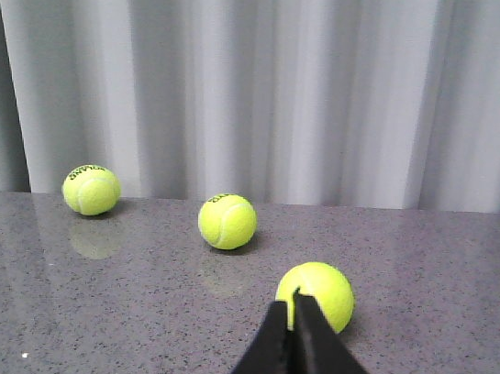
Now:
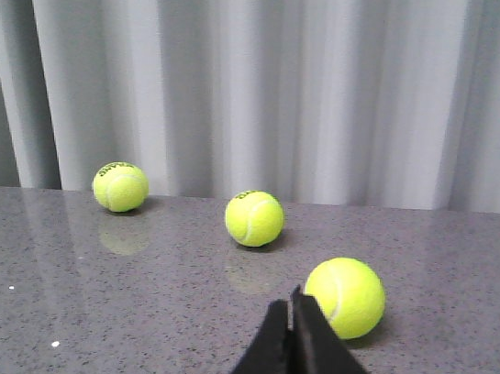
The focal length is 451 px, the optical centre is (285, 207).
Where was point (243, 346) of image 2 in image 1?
[216, 351]
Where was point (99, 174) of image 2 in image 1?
[69, 177]
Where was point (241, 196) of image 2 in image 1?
[215, 200]
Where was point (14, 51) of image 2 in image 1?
out of view
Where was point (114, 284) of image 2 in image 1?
[85, 291]
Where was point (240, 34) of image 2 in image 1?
[211, 36]
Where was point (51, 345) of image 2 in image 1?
[21, 356]
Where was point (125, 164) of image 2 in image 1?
[96, 167]
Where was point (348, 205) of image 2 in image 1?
[320, 206]
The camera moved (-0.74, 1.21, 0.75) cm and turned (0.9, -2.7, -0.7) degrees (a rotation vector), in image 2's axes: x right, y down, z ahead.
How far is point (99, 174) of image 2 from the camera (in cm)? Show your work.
Same point in image 1: (69, 177)
Lens distortion: small
Corrected for the turn = (69, 177) rotated by (-0.9, 2.7, 0.7) degrees = (95, 182)
Disparity in y = 182 − 174 = 8 px, too small to triangulate
Depth ≈ 59.0 cm
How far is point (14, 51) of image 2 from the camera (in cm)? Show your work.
Same point in image 1: out of view, so can't triangulate
Depth ≈ 61.7 cm
